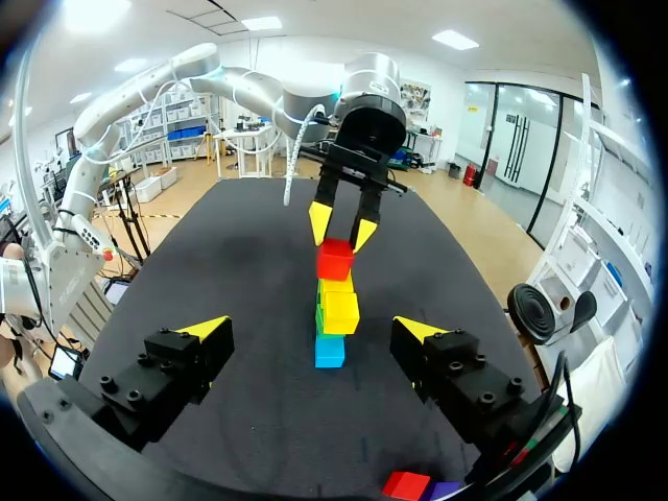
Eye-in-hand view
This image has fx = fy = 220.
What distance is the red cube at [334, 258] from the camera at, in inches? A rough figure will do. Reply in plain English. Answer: From where the picture was taken, the red cube at [334, 258] is about 8 inches away.
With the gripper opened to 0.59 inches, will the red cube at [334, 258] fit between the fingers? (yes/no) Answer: no
